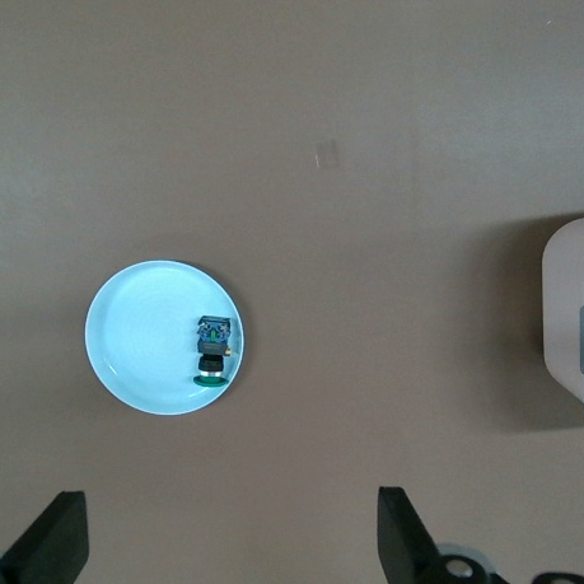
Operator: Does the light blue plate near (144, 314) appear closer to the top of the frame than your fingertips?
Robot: yes
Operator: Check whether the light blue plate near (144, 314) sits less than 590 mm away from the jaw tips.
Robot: yes
